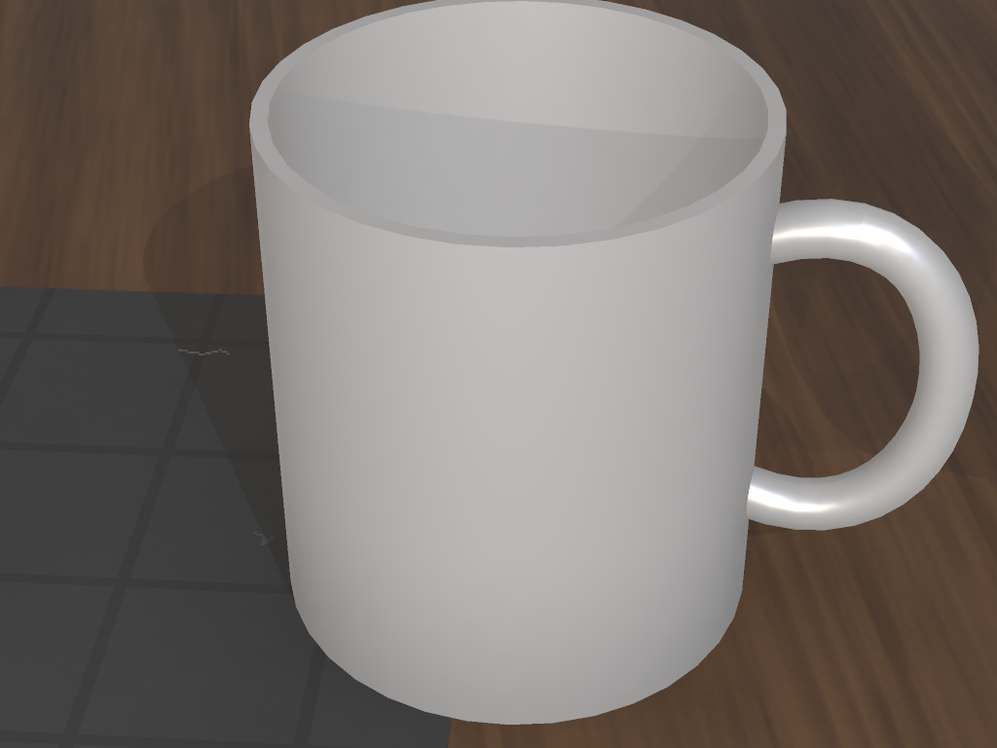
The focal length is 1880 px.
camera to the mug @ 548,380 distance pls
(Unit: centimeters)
29.2
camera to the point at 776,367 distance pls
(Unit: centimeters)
42.6
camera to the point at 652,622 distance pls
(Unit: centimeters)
33.1
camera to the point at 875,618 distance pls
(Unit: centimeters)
35.9
